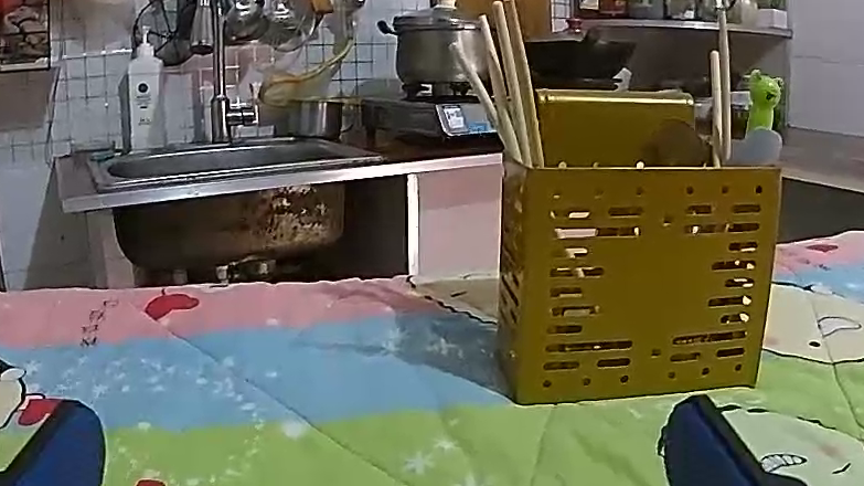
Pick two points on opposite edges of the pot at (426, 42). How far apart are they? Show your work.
True size: about 17.5 cm
Edges: (425, 10), (447, 85)
Size in the image = sqrt((447 - 425)^2 + (85 - 10)^2) = 78 px
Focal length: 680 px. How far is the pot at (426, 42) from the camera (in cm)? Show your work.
Distance from the camera = focal length * true size / size in the image = 680 * 17.5 / 78 = 152.6 cm
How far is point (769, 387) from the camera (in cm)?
34.4
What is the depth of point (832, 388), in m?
0.327
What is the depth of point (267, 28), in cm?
157.4
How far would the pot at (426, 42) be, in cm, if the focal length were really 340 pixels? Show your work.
Distance from the camera = focal length * true size / size in the image = 340 * 17.5 / 78 = 76.3 cm
